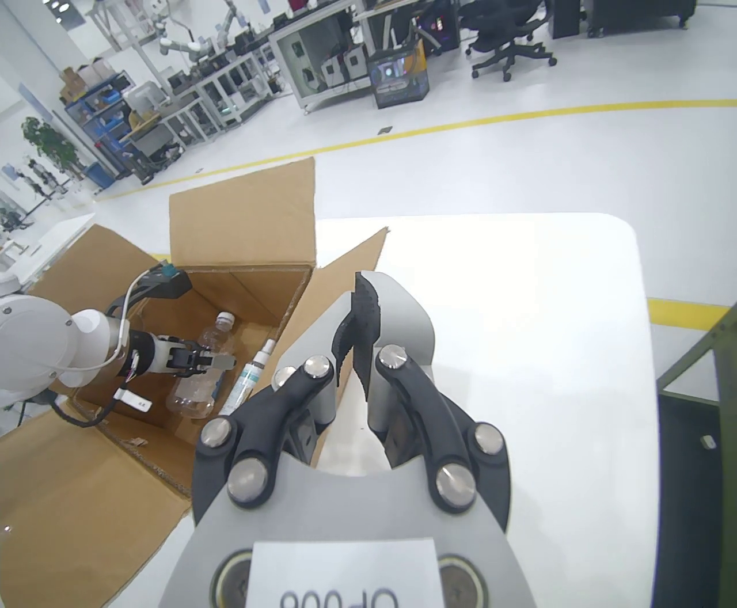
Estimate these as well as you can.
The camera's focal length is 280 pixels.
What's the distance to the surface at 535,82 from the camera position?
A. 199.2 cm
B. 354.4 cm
A
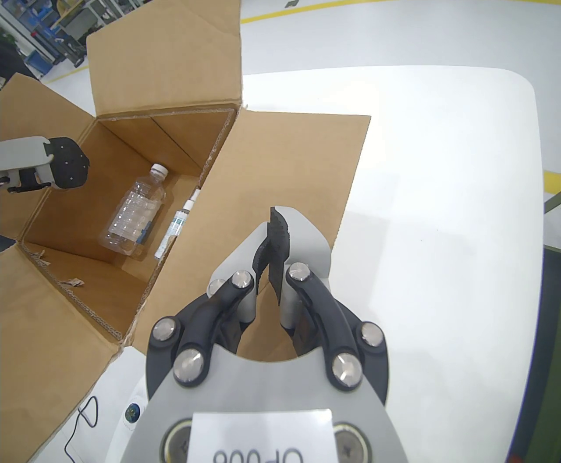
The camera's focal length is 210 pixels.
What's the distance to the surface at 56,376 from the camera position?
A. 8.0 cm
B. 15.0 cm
B
